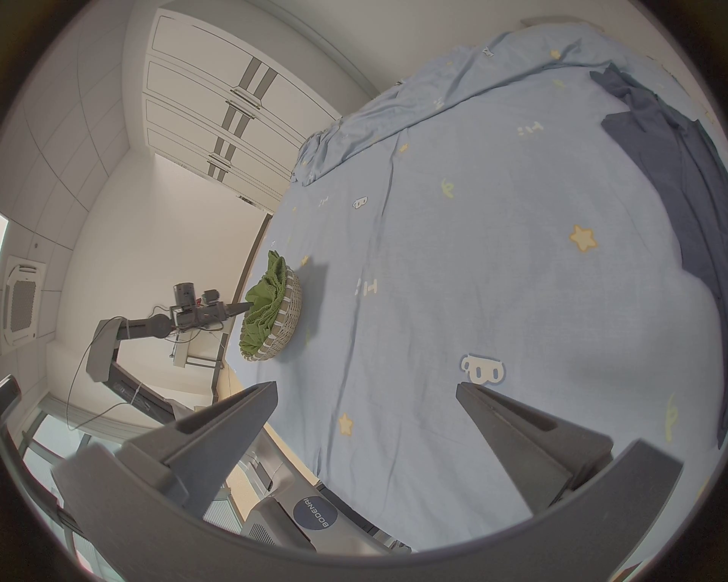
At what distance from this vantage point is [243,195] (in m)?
1.869

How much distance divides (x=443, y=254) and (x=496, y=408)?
24.6 centimetres

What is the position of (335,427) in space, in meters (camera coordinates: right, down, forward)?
(-0.047, 0.233, 0.293)

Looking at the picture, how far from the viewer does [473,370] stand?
0.197 m

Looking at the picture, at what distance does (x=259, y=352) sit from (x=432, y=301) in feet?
1.264

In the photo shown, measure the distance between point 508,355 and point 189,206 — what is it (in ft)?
12.369

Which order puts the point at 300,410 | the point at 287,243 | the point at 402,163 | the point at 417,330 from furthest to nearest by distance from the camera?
1. the point at 287,243
2. the point at 402,163
3. the point at 300,410
4. the point at 417,330

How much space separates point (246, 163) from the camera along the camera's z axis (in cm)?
139.6

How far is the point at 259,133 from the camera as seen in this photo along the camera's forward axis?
108.8 centimetres

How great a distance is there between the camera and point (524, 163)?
21.7 cm

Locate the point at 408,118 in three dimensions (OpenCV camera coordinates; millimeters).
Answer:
(133, -517, 459)

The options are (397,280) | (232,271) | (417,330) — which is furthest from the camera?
(232,271)

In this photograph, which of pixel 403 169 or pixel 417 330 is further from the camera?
pixel 403 169

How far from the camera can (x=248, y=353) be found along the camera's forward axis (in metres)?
0.469

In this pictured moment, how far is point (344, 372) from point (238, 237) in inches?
135.30

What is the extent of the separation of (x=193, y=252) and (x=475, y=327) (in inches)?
139.29

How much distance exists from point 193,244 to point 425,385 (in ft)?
11.581

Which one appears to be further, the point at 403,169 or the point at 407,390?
the point at 403,169

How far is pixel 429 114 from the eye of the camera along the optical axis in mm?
408

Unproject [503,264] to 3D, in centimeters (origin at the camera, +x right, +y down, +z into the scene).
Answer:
(17.4, -3.3, 21.2)

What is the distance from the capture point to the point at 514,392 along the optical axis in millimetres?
160

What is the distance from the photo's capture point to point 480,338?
206 millimetres

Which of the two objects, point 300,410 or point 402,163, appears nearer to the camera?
point 300,410
